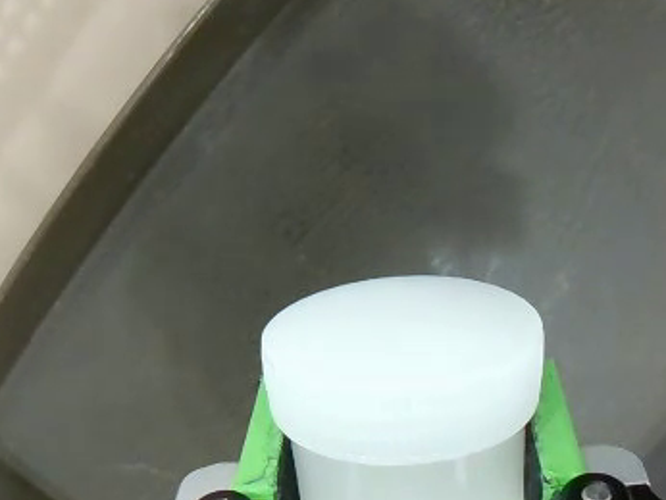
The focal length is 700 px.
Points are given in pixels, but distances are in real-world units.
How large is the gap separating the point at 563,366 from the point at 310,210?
0.124 m

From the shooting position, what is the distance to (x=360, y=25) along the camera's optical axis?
244 millimetres

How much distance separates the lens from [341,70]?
9.78 inches

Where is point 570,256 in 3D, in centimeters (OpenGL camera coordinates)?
(9.4, -0.3, -26.6)

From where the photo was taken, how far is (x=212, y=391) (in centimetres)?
28.2

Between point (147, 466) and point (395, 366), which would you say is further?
point (147, 466)

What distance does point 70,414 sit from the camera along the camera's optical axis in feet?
0.942

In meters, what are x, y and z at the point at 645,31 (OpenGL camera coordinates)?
(0.120, 0.086, -0.242)

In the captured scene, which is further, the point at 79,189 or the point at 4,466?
the point at 4,466

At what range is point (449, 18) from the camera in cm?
24.3

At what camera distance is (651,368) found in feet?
0.918

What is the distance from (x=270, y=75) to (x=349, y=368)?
0.160 meters

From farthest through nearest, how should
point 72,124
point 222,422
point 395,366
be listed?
point 222,422, point 72,124, point 395,366

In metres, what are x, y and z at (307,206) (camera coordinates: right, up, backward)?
(-0.010, 0.016, -0.262)

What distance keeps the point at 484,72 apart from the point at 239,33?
0.091 metres

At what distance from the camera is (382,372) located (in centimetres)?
11.3

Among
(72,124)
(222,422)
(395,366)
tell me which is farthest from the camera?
(222,422)

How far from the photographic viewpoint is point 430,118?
0.828 ft

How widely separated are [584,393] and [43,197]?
0.789 ft

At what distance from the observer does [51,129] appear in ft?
0.847

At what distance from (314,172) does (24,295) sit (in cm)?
13.0

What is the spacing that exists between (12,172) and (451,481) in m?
0.225

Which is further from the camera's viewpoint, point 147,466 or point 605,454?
point 147,466
